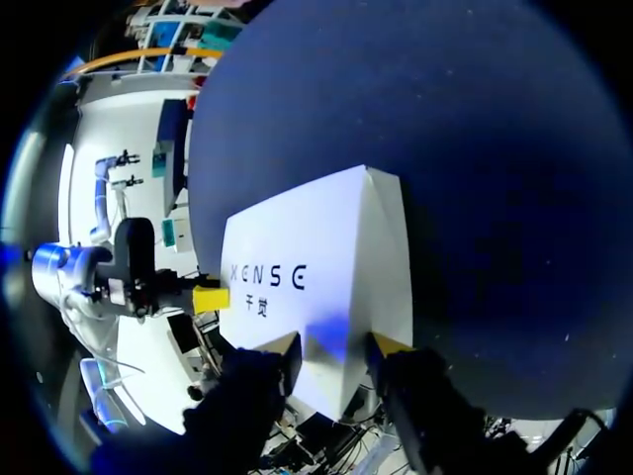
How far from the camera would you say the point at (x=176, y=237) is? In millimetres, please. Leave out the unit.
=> 2106
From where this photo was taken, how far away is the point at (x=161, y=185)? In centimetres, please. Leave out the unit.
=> 204.2
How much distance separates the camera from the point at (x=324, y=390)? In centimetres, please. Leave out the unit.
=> 10.6
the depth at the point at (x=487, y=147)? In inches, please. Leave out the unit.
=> 3.5
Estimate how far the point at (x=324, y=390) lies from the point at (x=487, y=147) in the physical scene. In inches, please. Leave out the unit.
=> 7.1
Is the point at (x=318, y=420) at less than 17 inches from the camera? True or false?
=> False
